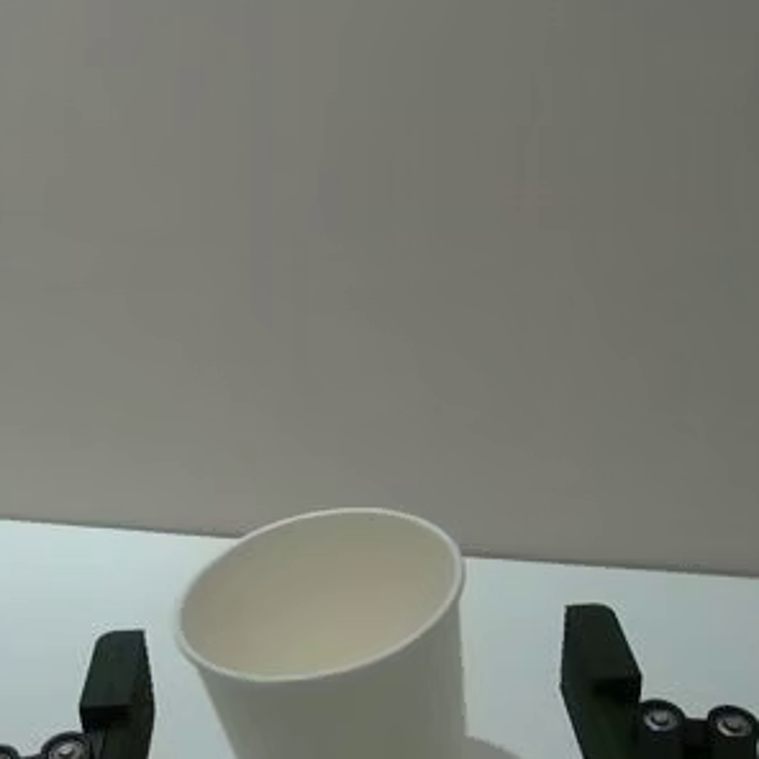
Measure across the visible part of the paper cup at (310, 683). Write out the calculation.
Physical size ≈ 7.4 cm
Edges: (207, 685), (460, 681)
Size in the image = sqrt((460 - 207)^2 + (685 - 681)^2) = 253 px
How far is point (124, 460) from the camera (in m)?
0.580
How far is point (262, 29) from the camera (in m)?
0.437
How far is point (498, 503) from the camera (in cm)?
49.1
